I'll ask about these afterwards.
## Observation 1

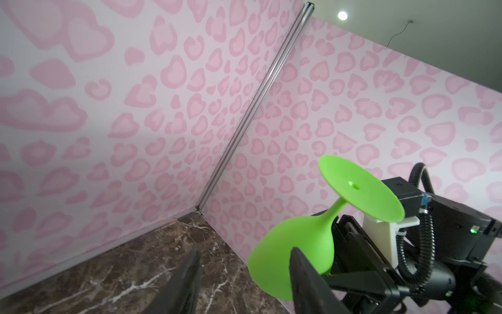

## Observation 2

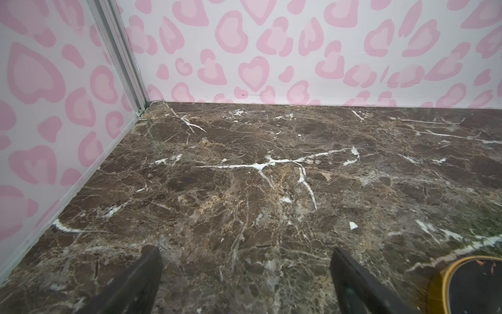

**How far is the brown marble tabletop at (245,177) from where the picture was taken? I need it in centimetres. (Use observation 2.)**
26.6

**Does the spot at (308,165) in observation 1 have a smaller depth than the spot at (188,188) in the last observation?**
No

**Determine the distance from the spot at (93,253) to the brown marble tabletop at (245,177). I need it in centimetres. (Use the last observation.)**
19.3

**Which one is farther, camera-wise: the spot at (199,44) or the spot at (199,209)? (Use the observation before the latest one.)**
spot at (199,209)

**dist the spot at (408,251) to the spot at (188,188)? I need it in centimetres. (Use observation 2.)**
27.3

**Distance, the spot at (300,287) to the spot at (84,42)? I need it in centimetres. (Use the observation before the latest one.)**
40.3

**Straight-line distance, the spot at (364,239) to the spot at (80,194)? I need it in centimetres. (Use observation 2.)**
37.0

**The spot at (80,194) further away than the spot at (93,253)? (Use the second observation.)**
Yes

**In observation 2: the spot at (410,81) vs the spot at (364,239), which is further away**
spot at (410,81)

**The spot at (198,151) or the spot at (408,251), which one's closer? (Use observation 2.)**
spot at (408,251)

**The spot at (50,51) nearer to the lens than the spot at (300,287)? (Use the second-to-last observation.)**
No

